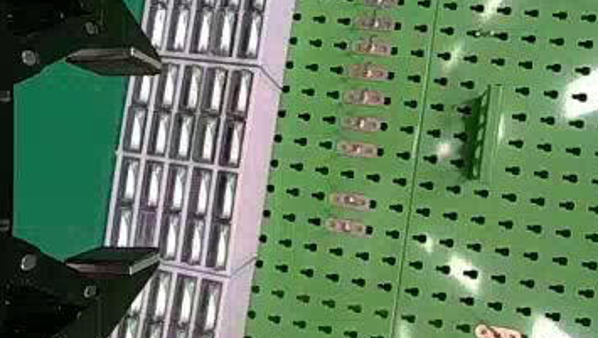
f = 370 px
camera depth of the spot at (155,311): 58.2 centimeters
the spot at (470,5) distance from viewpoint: 66.3 centimeters
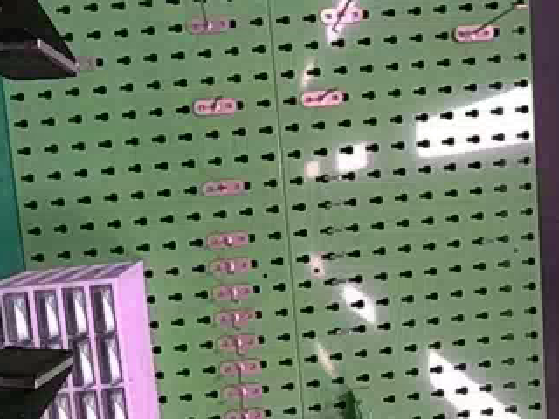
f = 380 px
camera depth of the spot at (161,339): 70.2 centimeters
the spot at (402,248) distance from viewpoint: 75.5 centimeters
